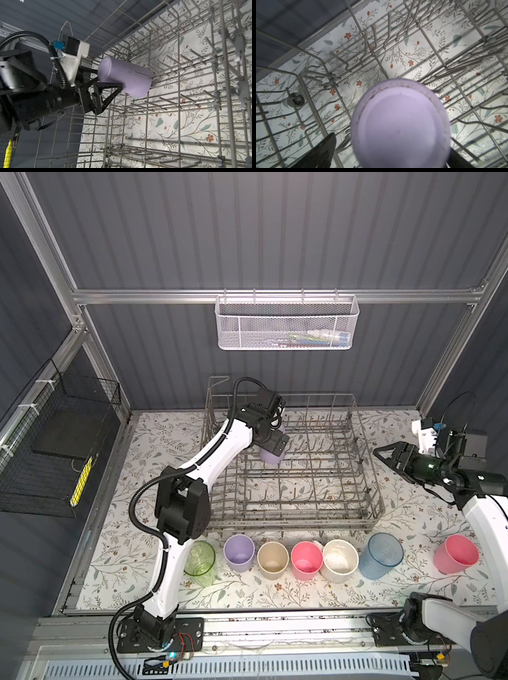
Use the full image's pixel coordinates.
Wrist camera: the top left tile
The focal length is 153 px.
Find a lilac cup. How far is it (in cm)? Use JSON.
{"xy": [127, 77], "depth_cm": 38.2}
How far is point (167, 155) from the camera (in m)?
0.35
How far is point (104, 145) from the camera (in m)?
0.62
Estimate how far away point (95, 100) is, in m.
0.32
